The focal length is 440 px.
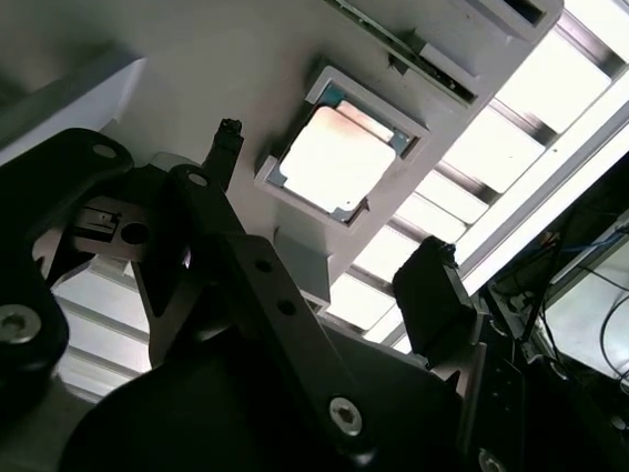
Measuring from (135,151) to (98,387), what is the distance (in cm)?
20.0

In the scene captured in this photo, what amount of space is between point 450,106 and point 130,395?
182 mm

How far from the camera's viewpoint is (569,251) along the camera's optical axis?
1084 millimetres

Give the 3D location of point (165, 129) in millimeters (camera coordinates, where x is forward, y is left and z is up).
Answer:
(206, 71, 51)

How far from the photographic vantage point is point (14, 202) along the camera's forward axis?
0.074m

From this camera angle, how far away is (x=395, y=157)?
203 millimetres

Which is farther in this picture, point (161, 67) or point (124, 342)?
point (124, 342)

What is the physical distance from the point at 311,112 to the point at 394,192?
6.4cm

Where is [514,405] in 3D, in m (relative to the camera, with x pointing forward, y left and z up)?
(0.086, -0.038, -0.033)

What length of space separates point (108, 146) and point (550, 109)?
20.2cm

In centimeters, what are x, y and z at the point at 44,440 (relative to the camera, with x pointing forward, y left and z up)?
(5.4, 3.4, -2.6)

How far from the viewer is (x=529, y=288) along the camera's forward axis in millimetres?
1301

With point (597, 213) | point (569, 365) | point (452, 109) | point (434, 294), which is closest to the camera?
point (434, 294)

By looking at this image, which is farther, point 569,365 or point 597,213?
point 569,365

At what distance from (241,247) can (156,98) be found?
0.462 feet

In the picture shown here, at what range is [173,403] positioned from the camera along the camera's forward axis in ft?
0.202

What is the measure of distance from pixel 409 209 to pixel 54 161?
0.618ft

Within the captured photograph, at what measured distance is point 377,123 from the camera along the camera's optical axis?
0.196m

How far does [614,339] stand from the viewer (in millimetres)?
1326

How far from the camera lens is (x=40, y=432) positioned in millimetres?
54

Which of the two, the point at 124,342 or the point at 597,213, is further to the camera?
the point at 597,213

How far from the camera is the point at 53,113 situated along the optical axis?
0.125 m

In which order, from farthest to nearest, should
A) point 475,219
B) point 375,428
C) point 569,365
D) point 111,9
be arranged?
point 569,365, point 475,219, point 111,9, point 375,428
